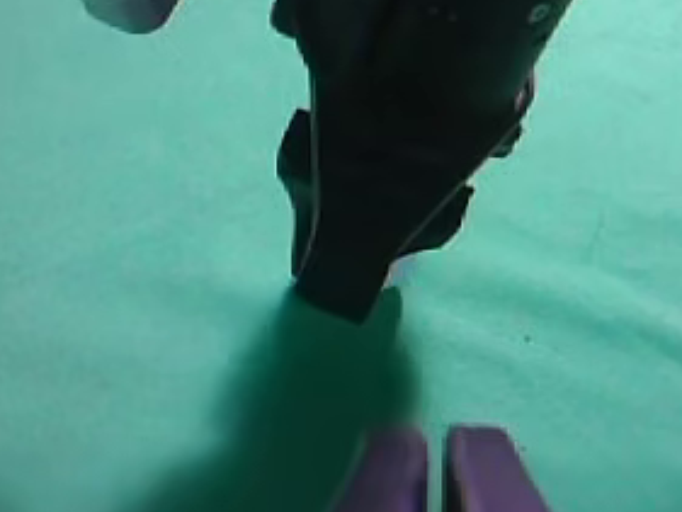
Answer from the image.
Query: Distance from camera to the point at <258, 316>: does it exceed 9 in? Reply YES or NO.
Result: YES
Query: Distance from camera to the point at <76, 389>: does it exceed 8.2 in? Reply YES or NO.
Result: YES
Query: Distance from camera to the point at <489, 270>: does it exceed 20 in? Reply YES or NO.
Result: NO
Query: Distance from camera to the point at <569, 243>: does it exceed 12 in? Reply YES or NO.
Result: YES
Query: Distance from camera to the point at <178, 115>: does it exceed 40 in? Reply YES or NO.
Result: NO
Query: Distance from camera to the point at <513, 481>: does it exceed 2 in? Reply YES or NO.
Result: YES
